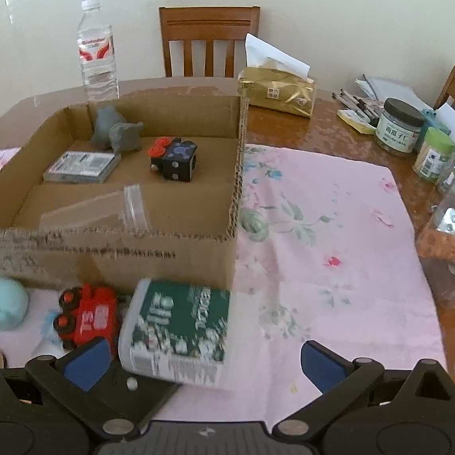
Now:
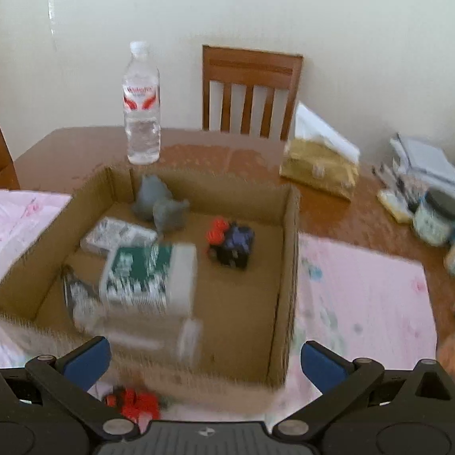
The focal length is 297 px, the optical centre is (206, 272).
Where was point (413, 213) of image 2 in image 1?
[375, 125]
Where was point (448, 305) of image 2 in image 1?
[422, 203]
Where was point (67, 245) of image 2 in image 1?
[31, 179]
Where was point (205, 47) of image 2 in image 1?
[161, 9]
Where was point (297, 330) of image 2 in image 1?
[259, 221]
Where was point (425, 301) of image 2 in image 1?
[396, 198]
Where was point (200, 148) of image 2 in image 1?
[158, 90]
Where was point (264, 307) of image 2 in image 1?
[222, 200]
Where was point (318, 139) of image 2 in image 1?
[270, 63]
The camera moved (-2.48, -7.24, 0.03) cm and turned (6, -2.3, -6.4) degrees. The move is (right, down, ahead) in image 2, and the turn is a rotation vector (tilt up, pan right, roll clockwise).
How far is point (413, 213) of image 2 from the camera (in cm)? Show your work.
Match in image 1: (375, 125)
Lens distortion: too large to triangulate
Depth ≈ 42.3 cm
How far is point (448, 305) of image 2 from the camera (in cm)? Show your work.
Match in image 1: (422, 203)
Lens distortion: too large to triangulate
Depth ≈ 30.9 cm
